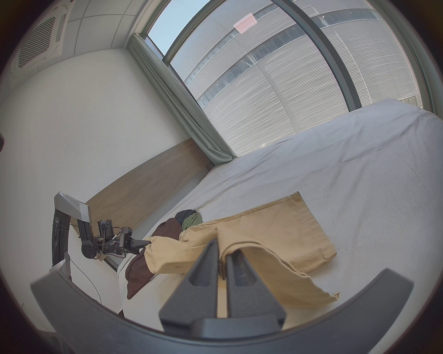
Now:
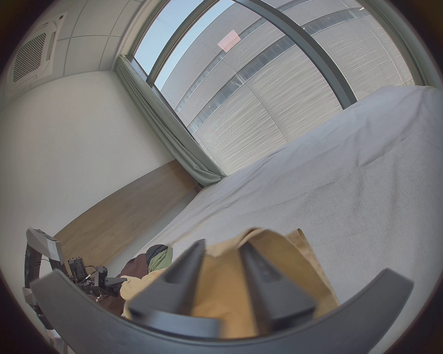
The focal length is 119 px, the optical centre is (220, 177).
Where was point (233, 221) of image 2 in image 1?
[252, 190]
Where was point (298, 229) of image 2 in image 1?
[297, 192]
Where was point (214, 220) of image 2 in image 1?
[235, 190]
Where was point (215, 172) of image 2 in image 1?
[227, 152]
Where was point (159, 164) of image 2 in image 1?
[175, 142]
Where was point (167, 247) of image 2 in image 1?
[195, 211]
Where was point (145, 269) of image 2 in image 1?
[178, 228]
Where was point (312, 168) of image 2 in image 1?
[310, 158]
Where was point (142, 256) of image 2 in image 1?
[172, 220]
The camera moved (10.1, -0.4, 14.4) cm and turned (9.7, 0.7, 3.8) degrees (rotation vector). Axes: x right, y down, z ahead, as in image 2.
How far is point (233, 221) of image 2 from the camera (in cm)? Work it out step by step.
Same point in image 1: (252, 190)
Lens distortion: small
Without the rotation = (252, 190) rotated by (-9.7, -0.7, -3.8) degrees = (253, 209)
Parallax in x = 253 − 233 = 20 px
Pixels from centre = 253 − 220 = 33 px
Depth = (focal length × move right − pixels from centre × move ahead) / parallax = (119 × 10.1 − 33 × 14.4) / 20 = (1201.9 − 475.2) / 20 = 726.7 / 20 = 36.3 cm
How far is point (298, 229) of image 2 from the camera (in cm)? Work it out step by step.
Same point in image 1: (297, 192)
Lens distortion: too large to triangulate
Estimated depth ≈ 17.8 cm
